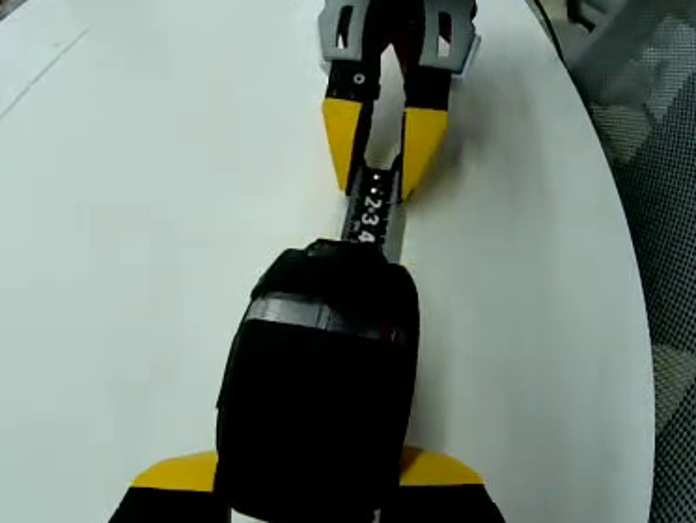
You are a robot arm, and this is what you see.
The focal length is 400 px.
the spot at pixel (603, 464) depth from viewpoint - 14.4 centimetres
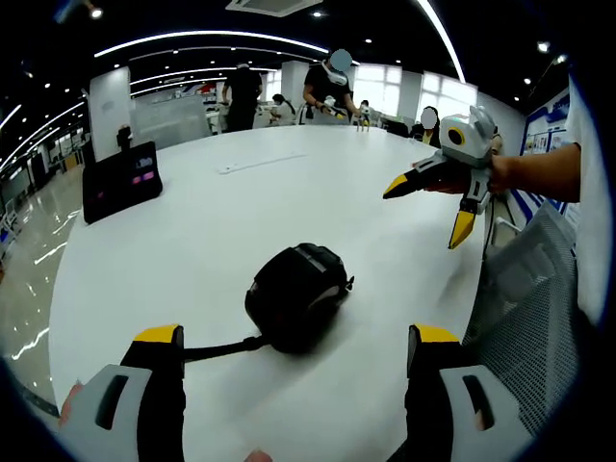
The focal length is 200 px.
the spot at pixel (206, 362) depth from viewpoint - 14.8 centimetres
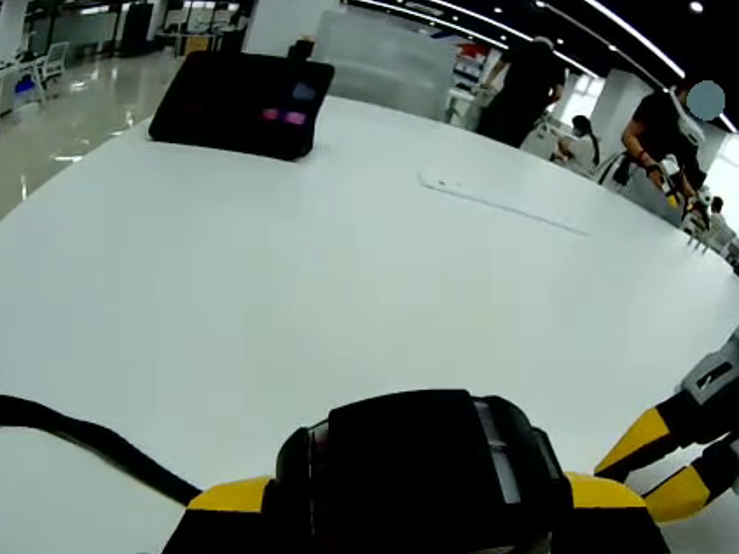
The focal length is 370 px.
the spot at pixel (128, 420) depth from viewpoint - 14.5 centimetres
